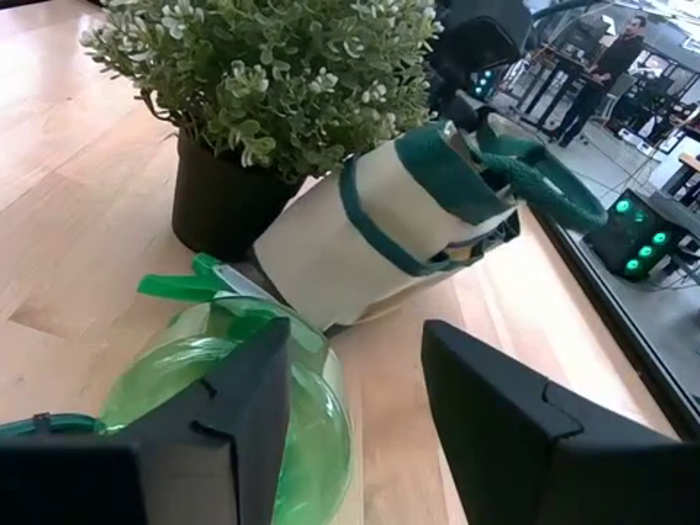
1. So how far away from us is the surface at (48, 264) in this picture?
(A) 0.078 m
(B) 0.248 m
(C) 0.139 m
B
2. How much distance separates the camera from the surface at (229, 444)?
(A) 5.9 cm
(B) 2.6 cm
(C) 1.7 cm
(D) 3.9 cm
A
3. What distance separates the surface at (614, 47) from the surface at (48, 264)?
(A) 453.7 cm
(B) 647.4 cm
A
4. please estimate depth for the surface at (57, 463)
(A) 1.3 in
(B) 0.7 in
A
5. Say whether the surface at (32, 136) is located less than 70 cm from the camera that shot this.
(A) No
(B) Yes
B
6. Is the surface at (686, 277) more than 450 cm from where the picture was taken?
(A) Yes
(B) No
B
